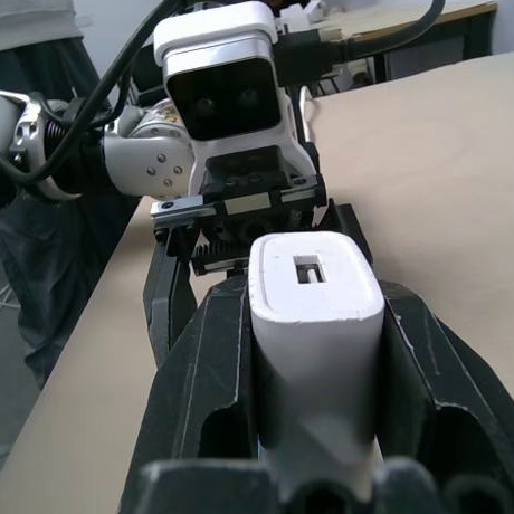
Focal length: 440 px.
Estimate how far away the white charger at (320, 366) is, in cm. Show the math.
Real span ~ 1.7 cm
Endpoints: (270, 369), (376, 364)
Span in pixels = sqrt((376 - 270)**2 + (369 - 364)**2) = 106 px
Depth = focal length * real span / span in pixels = 440 * 1.7 / 106 = 7.1 cm
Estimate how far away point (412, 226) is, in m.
0.280
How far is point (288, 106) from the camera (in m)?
0.191
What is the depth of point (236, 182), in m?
0.176
